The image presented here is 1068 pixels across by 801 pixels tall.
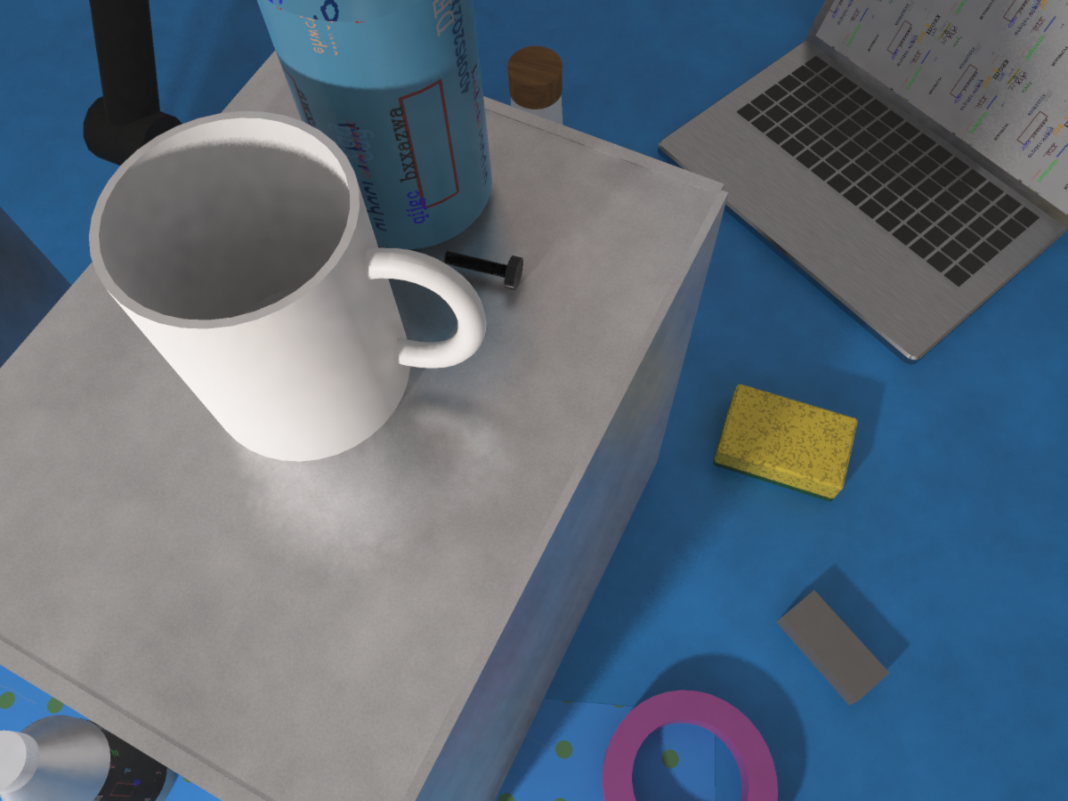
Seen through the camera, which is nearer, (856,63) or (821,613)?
(821,613)

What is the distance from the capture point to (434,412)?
35.2 cm

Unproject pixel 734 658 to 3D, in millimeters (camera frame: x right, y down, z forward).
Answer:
(144, 185, 627)

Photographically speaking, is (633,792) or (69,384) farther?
(633,792)

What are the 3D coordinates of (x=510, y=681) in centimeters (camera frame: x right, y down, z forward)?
(-1.1, 12.8, 39.6)

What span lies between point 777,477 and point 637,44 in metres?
0.487

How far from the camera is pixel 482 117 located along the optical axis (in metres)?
0.352

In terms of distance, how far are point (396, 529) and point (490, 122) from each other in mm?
205

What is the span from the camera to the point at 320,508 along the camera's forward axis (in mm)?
335

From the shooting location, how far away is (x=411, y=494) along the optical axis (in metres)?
0.337

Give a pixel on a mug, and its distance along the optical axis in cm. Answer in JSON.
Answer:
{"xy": [249, 248], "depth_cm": 34.5}

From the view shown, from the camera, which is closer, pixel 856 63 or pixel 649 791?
pixel 649 791

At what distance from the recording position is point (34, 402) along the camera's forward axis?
359 millimetres

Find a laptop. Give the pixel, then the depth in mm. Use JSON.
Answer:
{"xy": [900, 157], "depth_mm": 806}

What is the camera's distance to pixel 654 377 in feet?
1.408

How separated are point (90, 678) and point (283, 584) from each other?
0.073m

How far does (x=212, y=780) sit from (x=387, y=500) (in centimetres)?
11.2

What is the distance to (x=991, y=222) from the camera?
2.532 feet

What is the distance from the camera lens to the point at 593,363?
1.181 feet
